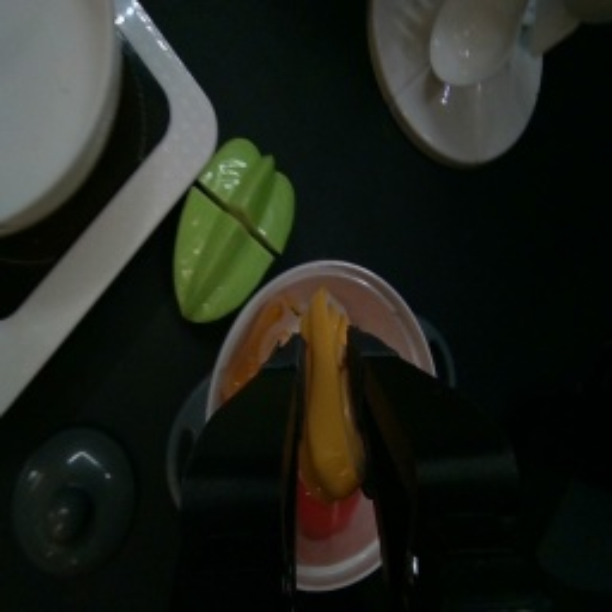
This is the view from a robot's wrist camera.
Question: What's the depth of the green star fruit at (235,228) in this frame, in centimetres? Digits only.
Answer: 18.4

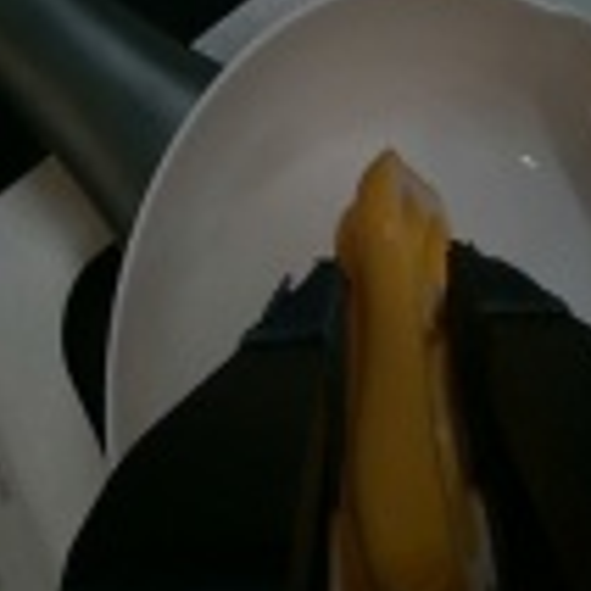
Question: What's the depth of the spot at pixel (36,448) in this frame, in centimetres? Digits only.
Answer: 20.6

